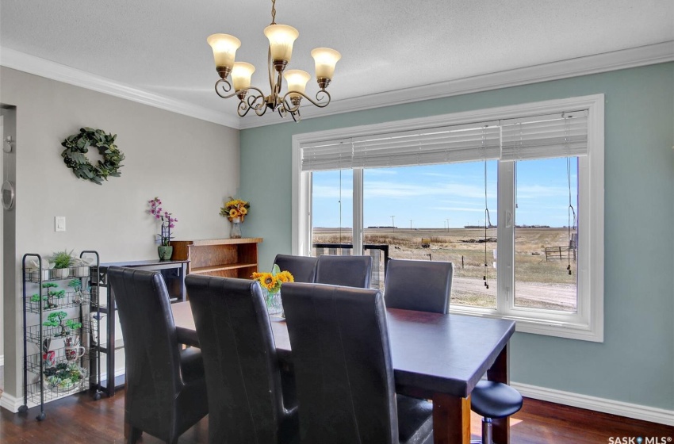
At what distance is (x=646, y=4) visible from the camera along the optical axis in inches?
81.1

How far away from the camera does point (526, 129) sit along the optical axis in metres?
3.01

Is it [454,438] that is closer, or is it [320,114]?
[454,438]

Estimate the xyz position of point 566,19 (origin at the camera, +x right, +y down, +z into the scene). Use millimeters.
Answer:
(1261, -1113, 2213)

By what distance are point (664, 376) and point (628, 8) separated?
222 centimetres

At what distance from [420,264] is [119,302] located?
1.79 m

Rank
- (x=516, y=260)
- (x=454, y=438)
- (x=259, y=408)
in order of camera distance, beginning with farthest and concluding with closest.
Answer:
(x=516, y=260), (x=259, y=408), (x=454, y=438)

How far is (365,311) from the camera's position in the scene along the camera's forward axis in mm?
1377

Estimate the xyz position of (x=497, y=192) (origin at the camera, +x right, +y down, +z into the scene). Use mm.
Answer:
(1279, -237, 3209)

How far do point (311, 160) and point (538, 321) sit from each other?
2455 millimetres

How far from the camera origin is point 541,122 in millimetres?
2957

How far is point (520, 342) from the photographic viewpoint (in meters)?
3.03

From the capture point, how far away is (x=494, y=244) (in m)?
3.23

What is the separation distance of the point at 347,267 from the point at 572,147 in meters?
1.81

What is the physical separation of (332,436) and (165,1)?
2.20 m

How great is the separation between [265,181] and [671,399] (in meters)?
3.72

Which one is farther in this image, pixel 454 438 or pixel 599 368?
pixel 599 368

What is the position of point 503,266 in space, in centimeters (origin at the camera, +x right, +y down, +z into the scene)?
(131, 35, 317)

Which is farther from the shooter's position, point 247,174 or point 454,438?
point 247,174

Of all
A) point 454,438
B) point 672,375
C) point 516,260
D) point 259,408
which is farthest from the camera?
point 516,260

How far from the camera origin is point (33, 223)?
278 centimetres

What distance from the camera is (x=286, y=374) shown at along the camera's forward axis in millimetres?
2275

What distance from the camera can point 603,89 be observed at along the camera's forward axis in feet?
8.99
